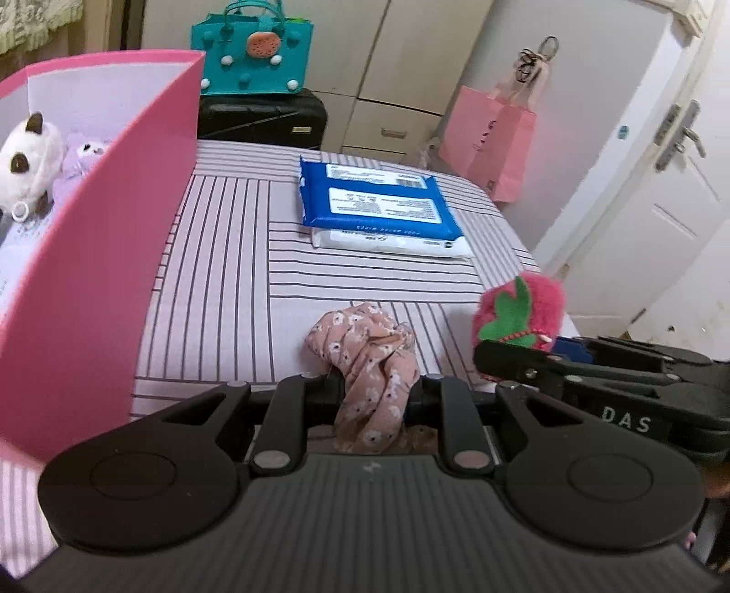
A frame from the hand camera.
Distance from the pink box at (100, 283) to the pink floral fabric scrunchie at (365, 351)? (Unit: centimeters) -> About 10.9 centimetres.
Which is closer: the spot at (353, 324), the white door at (652, 192)? -> The nearer one is the spot at (353, 324).
How far is the black suitcase at (264, 119) away from the teal bag at (256, 49)? (Unit: centimeters) -> Somewhere around 18.8 centimetres.
How far does the striped bed cover at (219, 273) lie from the point of view of this shot? (Unit: centimeters) -> Maybe 21.5 centimetres.
If I'm looking through this camera, how far away is the teal bag at (256, 49)? (Unit: centimeters) -> Close to 63.6 centimetres.
